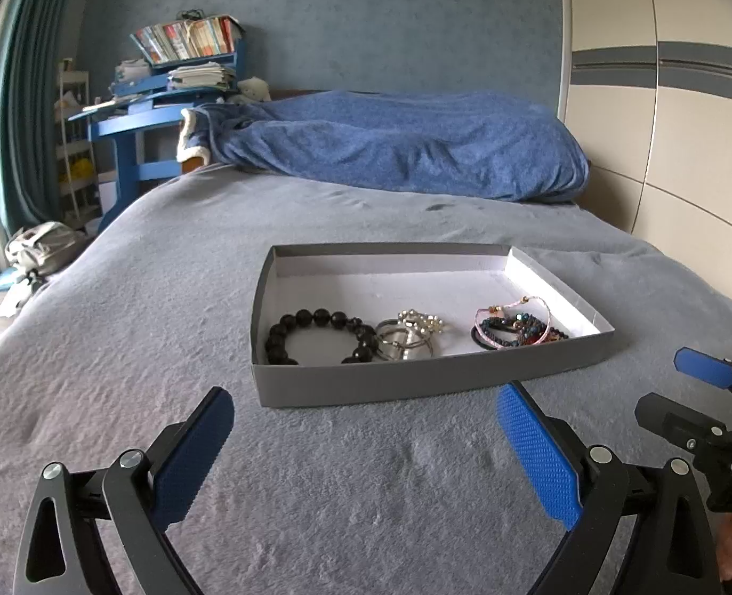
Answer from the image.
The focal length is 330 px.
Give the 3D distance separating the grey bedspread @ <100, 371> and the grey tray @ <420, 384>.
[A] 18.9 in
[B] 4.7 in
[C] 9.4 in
C

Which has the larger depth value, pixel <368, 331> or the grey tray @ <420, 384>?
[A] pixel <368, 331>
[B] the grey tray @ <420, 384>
A

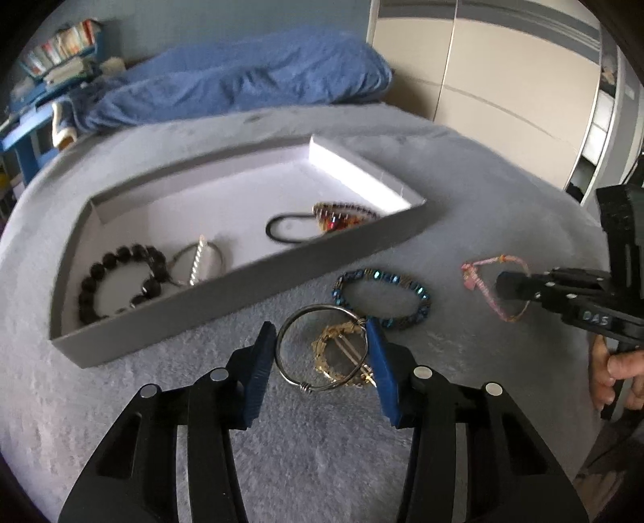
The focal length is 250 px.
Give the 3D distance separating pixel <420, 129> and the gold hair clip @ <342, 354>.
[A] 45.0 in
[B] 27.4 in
B

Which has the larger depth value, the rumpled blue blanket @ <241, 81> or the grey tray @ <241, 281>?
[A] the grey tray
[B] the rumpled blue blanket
B

